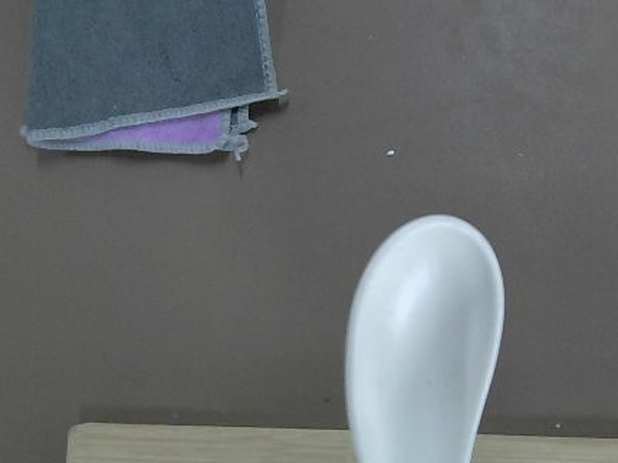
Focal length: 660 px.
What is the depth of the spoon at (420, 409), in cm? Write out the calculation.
Physical size ≈ 3.0 cm
Endpoints: (347, 398), (479, 419)
Size in the image = √((479 - 347)² + (419 - 398)²) = 134 px
Depth = focal length × physical size / size in the image = 660 × 3.0 / 134 = 14.8 cm
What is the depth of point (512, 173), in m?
0.315
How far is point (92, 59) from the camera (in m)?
0.340
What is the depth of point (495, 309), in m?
0.161
